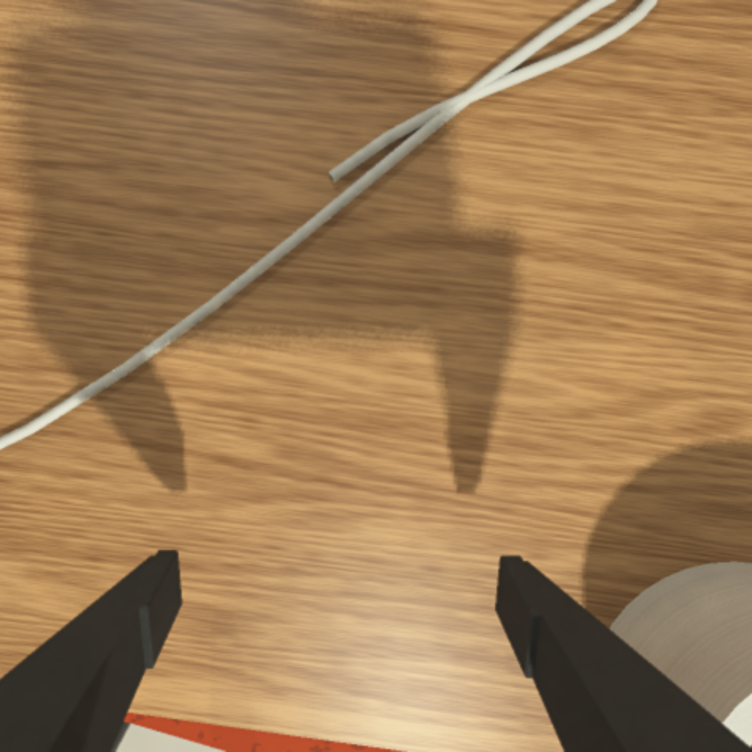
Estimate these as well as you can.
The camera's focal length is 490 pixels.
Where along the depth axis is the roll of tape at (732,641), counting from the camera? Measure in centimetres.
14.1 cm.
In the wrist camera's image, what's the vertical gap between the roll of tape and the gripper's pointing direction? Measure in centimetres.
1.4 cm down.
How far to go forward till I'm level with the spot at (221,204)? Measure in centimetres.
4.9 cm.
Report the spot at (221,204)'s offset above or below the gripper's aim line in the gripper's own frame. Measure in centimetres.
11.1 cm up.
